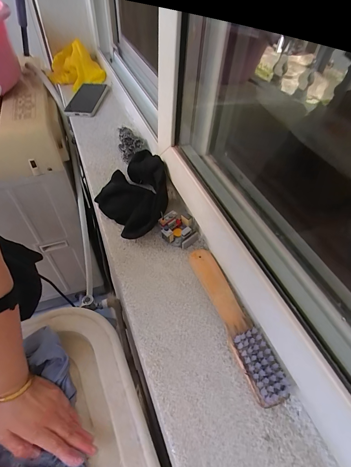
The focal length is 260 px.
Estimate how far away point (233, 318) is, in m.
0.317
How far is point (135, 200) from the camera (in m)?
0.415
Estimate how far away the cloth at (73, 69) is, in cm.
73.2
